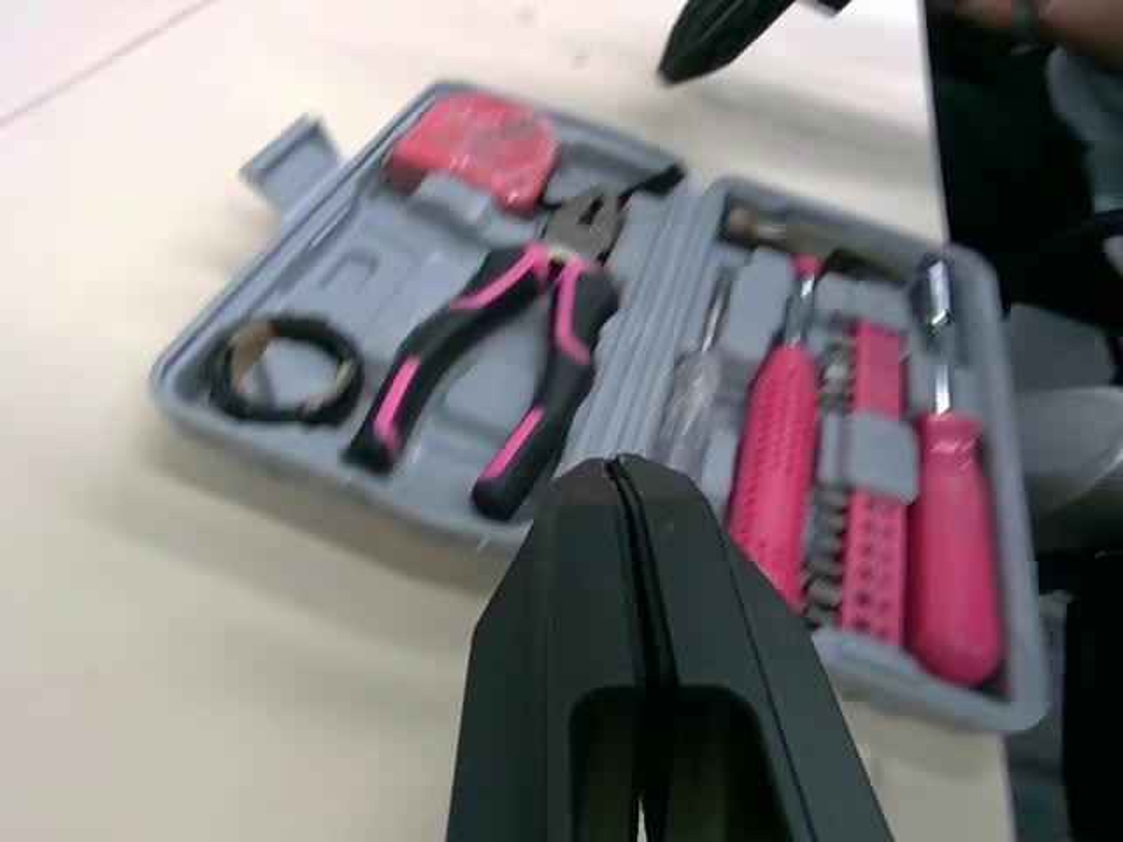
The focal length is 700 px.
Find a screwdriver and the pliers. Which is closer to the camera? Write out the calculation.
Screwdriver: at (688, 421), depth ≈ 20.6 cm
Pliers: at (564, 258), depth ≈ 24.0 cm
Comparison: 20.6 < 24.0
Closer to the camera: screwdriver
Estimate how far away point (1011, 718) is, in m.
0.166
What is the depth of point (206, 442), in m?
0.182
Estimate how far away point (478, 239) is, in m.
0.242
